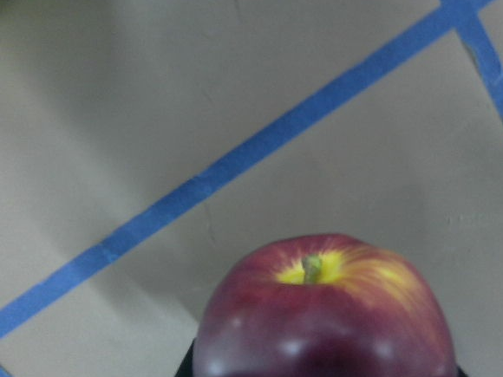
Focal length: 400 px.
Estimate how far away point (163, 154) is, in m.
0.157
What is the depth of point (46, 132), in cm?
15.1
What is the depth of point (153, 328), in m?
0.172
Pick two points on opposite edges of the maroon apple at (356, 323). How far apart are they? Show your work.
Actual span ~ 8.9 cm
Edges: (199, 323), (446, 323)
Span in the image = 446 - 199 = 247 px
